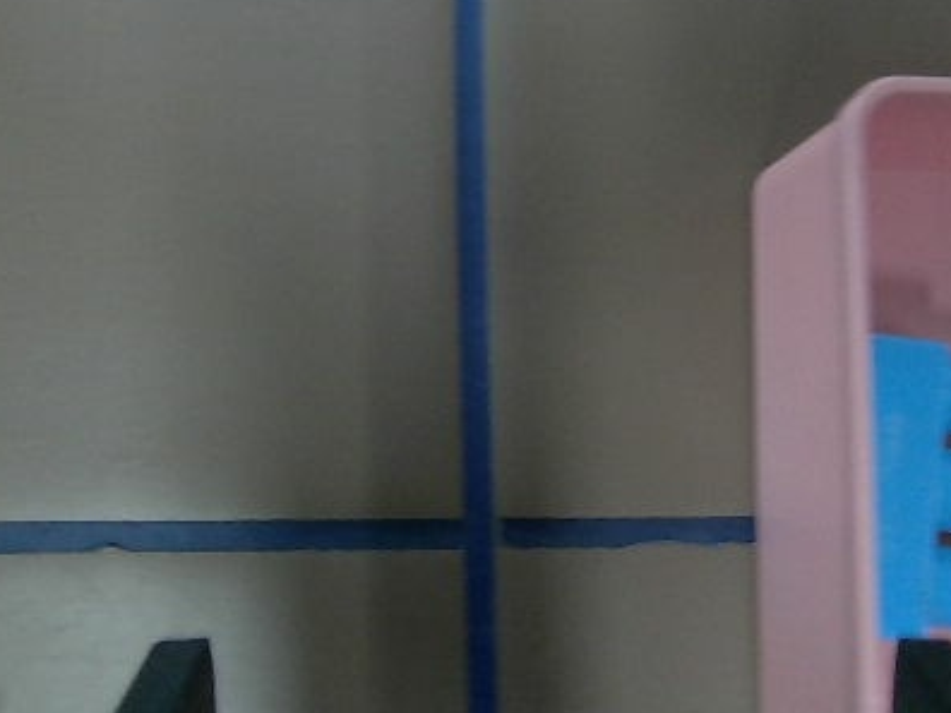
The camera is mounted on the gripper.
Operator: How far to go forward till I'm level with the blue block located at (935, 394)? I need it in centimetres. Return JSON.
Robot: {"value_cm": 19.4}
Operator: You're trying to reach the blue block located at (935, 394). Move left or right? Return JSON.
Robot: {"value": "right"}
